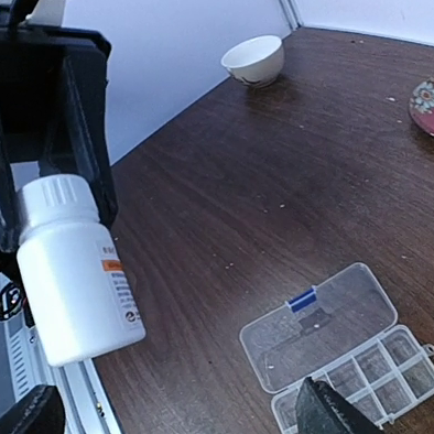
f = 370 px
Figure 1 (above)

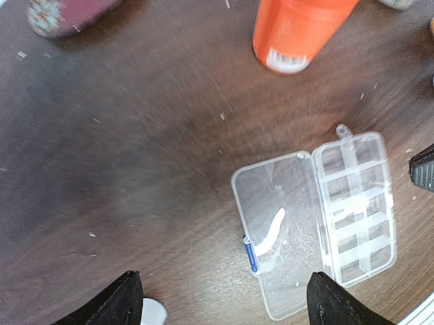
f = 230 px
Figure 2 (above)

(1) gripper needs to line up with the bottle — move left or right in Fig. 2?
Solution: Right
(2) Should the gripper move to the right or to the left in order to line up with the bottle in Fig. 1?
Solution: Left
